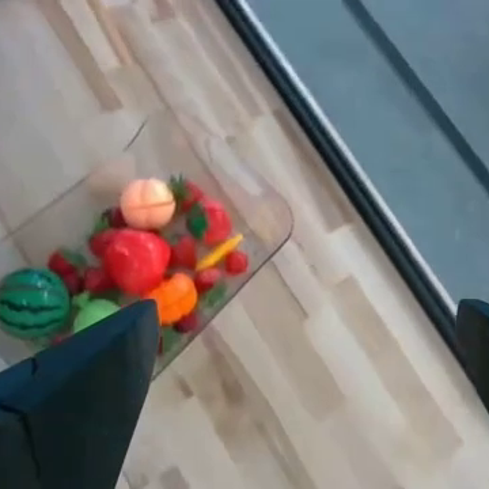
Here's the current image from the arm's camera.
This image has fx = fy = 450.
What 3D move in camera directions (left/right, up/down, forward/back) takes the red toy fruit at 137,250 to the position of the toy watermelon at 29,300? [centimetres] left by 7.8 centimeters; down by 4.1 centimeters; back by 3.7 centimeters
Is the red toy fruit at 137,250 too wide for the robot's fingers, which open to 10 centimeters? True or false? false
